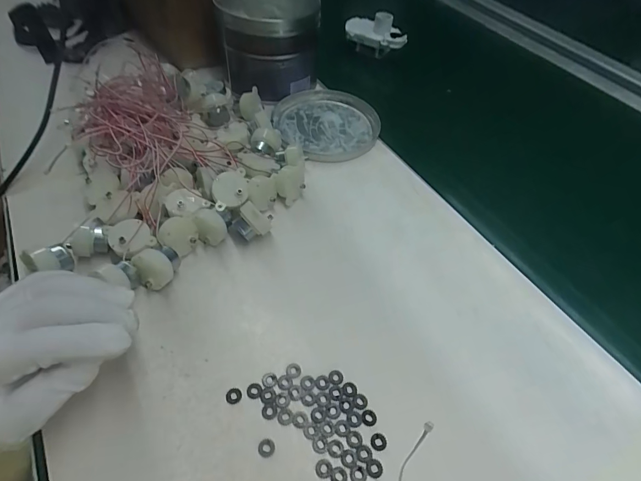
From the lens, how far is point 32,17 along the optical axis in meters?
0.544

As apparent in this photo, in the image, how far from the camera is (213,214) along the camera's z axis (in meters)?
0.328

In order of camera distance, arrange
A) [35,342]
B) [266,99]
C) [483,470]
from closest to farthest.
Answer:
1. [35,342]
2. [483,470]
3. [266,99]

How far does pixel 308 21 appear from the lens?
0.439 m

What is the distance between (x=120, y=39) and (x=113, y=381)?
50.3cm

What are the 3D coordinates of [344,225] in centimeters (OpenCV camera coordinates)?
(2.4, -1.5, 37.1)

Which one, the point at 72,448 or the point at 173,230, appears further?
the point at 173,230

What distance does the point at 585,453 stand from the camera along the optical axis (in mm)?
256

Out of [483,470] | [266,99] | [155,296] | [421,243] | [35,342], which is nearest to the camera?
[35,342]

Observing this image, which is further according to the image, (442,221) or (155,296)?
(442,221)

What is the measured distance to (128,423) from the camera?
0.795 feet

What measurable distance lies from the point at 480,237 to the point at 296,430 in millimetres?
253

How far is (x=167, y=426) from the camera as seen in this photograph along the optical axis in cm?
24.5

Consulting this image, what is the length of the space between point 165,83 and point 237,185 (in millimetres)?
153

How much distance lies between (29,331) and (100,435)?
79 millimetres

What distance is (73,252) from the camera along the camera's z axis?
31.4cm

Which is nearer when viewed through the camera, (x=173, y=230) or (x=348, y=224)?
(x=173, y=230)

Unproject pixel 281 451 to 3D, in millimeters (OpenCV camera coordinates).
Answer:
(-25, 136, 243)

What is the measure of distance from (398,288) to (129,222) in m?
0.237

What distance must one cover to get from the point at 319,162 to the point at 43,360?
306mm

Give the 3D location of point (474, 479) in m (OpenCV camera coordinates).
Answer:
(0.100, 0.155, 0.244)

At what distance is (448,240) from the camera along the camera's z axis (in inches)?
14.62

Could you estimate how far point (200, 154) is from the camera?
35.9 cm
